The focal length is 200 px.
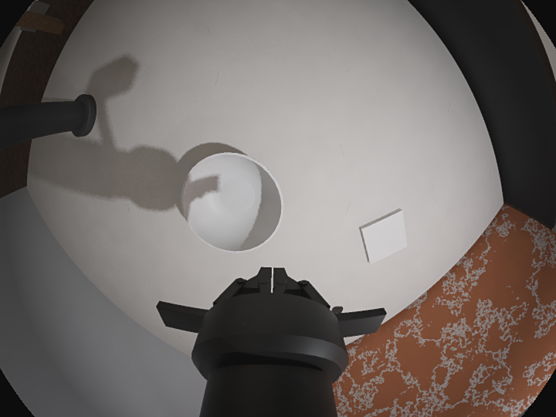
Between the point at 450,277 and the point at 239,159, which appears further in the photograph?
the point at 450,277

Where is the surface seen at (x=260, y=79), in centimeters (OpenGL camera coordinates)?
(-2.5, 18.3, -24.2)

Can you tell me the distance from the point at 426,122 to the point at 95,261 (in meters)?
0.820

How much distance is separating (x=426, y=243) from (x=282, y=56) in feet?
1.435

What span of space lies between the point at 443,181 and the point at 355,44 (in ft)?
0.951

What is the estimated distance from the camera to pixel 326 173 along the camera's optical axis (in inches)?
11.42

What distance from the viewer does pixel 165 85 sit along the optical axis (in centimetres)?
23.9

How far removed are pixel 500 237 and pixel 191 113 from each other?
2.431 feet

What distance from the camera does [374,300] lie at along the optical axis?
0.389m

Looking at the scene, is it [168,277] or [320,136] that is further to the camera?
[168,277]

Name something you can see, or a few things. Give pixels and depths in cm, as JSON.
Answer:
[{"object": "tile", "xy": [384, 236], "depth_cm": 32.0}, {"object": "key", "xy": [337, 310], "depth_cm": 39.2}, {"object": "bowl", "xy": [232, 202], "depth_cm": 30.4}]

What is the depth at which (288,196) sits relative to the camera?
11.96 inches

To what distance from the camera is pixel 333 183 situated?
0.295 meters

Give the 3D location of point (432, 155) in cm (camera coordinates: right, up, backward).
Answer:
(27.4, 9.4, -27.2)

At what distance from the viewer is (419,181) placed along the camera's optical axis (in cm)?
29.0

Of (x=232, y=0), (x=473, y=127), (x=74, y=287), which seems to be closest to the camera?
(x=232, y=0)

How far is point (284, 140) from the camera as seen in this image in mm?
274

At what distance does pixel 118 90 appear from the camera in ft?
0.766
